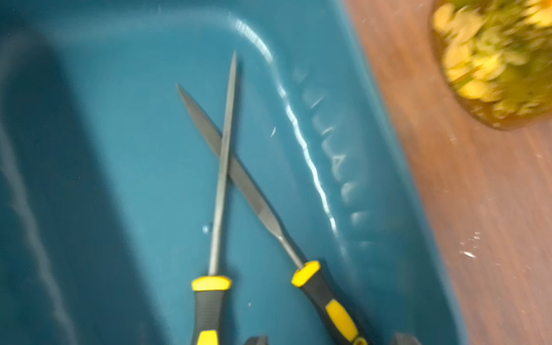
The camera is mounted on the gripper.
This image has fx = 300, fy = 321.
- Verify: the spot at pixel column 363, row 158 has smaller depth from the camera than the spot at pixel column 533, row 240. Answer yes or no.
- yes
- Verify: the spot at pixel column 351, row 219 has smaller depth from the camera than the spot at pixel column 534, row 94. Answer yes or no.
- yes
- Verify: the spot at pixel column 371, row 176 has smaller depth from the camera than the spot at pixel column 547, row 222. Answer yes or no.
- yes
